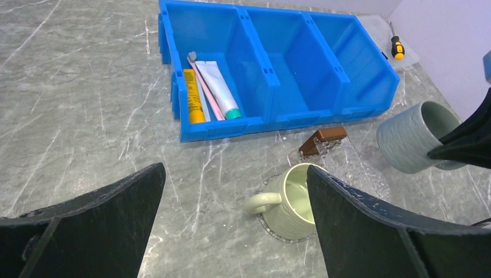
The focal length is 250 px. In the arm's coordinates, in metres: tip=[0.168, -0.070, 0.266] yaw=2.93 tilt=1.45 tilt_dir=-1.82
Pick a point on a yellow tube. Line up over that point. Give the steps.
Yellow tube: pixel (197, 116)
Spot straight below the gripper: (187, 243)
Error right in the picture ≈ -0.014 m (as if seen from straight overhead; perspective puts the point's pixel right of the landing spot)
Error up in the picture ≈ 0.198 m
Picture right, in the arm's axes = (cos(yaw), sin(yaw)) = (cos(2.93), sin(2.93)) = (-0.978, 0.210)
Picture up, in the arm's axes = (-sin(yaw), cos(yaw)) = (-0.210, -0.978)
Move = error right × picture right + error up × picture up = -0.014 × (-0.978, 0.210) + 0.198 × (-0.210, -0.978) = (-0.028, -0.197) m
New position = tip + move = (0.168, -0.070) + (-0.028, -0.197) = (0.140, -0.267) m
Distance to move = √((-0.028)² + (-0.197)²) = 0.199 m
Lined up before moving (within 0.02 m)? 0.199 ≥ 0.02, so no
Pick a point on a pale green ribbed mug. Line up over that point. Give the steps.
Pale green ribbed mug: pixel (282, 204)
Spot straight below the gripper: (187, 243)
Error right in the picture ≈ 0.113 m
Error up in the picture ≈ 0.044 m
Picture right, in the arm's axes = (cos(yaw), sin(yaw)) = (cos(2.93), sin(2.93)) = (-0.978, 0.210)
Picture up, in the arm's axes = (-sin(yaw), cos(yaw)) = (-0.210, -0.978)
Move = error right × picture right + error up × picture up = 0.113 × (-0.978, 0.210) + 0.044 × (-0.210, -0.978) = (-0.120, -0.019) m
New position = tip + move = (0.168, -0.070) + (-0.120, -0.019) = (0.048, -0.089) m
Distance to move = √((-0.120)² + (-0.019)²) = 0.121 m
Lined up before moving (within 0.02 m)? 0.121 ≥ 0.02, so no
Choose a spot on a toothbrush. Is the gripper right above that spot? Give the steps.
Toothbrush: pixel (191, 56)
Spot straight below the gripper: (187, 243)
Error right in the picture ≈ -0.040 m
Error up in the picture ≈ 0.350 m
Picture right, in the arm's axes = (cos(yaw), sin(yaw)) = (cos(2.93), sin(2.93)) = (-0.978, 0.210)
Picture up, in the arm's axes = (-sin(yaw), cos(yaw)) = (-0.210, -0.978)
Move = error right × picture right + error up × picture up = -0.040 × (-0.978, 0.210) + 0.350 × (-0.210, -0.978) = (-0.034, -0.351) m
New position = tip + move = (0.168, -0.070) + (-0.034, -0.351) = (0.134, -0.421) m
Distance to move = √((-0.034)² + (-0.351)²) = 0.353 m
Lined up (within 0.02 m)? 0.353 ≥ 0.02, so no
